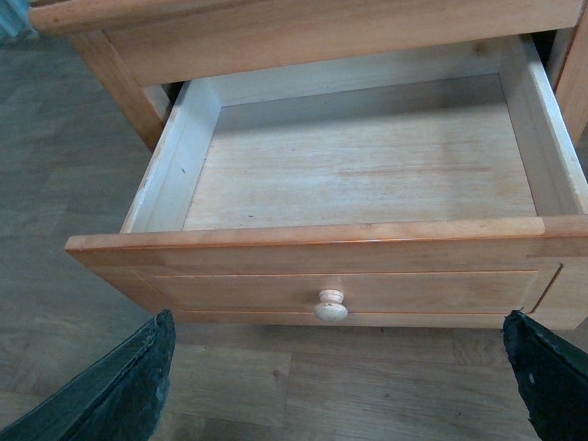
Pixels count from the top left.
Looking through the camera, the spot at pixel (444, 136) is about 406 millimeters away.
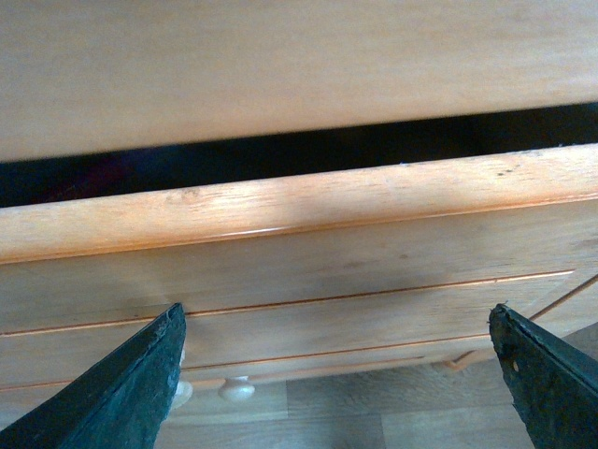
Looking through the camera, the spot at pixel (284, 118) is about 71 millimeters away.
